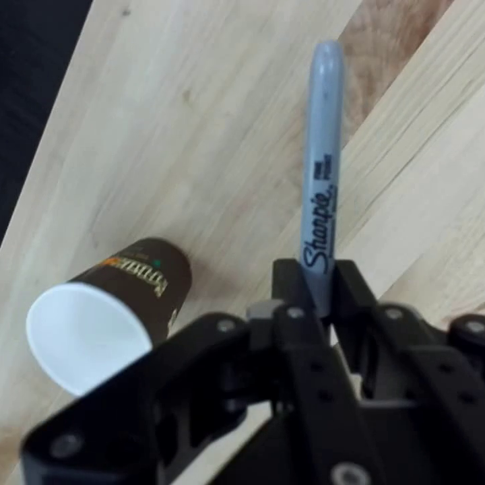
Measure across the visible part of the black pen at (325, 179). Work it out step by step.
Real size ≈ 1.1 cm
Endpoints: (303, 178), (338, 180)
Apparent size = √((338 - 303)² + (180 - 178)²) = 35 px
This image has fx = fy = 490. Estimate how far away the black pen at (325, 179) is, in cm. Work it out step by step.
Depth = focal length × real size / apparent size = 490 × 1.1 / 35 = 15.4 cm
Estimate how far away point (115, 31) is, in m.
0.336
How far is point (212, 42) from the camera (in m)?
0.321
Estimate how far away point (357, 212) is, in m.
0.338
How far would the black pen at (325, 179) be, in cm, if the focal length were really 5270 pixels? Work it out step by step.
Depth = focal length × real size / apparent size = 5270 × 1.1 / 35 = 165.6 cm
